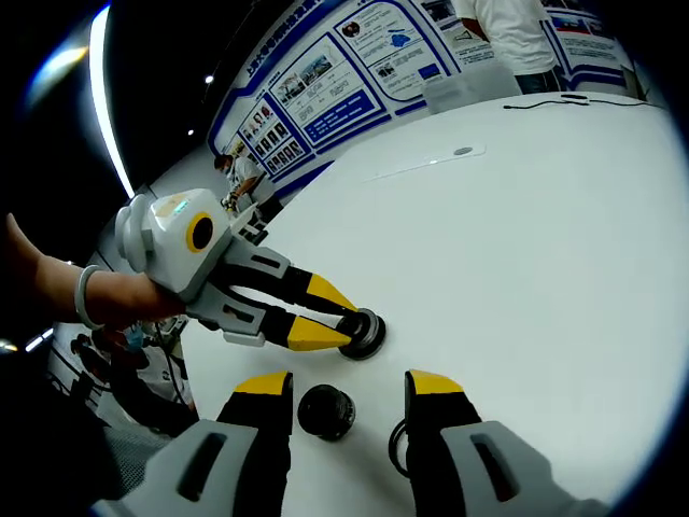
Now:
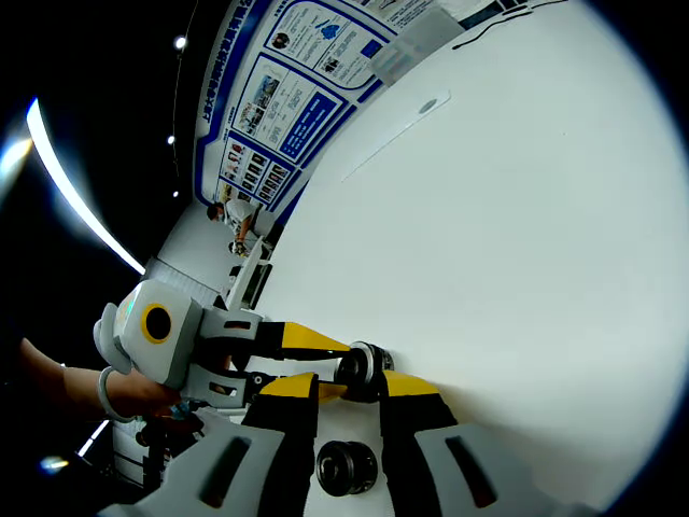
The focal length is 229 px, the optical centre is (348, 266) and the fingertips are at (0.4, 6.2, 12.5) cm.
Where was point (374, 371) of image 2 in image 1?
[374, 336]
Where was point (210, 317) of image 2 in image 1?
[238, 246]
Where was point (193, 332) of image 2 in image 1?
[219, 253]
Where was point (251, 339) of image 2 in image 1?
[277, 277]
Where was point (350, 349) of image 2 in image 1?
[358, 312]
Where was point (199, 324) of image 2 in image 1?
[226, 249]
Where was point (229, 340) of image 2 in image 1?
[253, 272]
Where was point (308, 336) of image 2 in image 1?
[329, 290]
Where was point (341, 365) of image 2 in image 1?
[345, 321]
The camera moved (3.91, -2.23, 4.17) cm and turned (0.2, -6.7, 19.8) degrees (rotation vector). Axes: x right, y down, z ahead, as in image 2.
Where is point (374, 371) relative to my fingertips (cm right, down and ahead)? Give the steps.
Same point in image 1: (374, 336)
Lens distortion: too large to triangulate
Estimated depth ≈ 12.0 cm
Right of the camera ≈ 1.4 cm
Down from the camera ≈ 6.0 cm
From the fingertips = (right, down, depth) - fingertips = (1.4, 6.0, 12.0) - (0.4, 6.2, 12.5) = (1.0, -0.2, -0.5) cm
Between the fingers? yes
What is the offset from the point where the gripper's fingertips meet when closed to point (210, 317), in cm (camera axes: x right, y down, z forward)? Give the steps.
Same point in image 1: (238, 246)
Lens distortion: too large to triangulate
Estimated depth ≈ 15.2 cm
Right of the camera ≈ -10.8 cm
Down from the camera ≈ 4.0 cm
From the fingertips = (right, down, depth) - fingertips = (-10.8, 4.0, 15.2) - (0.4, 6.2, 12.5) = (-11.2, -2.2, 2.7) cm
Between the fingers? no
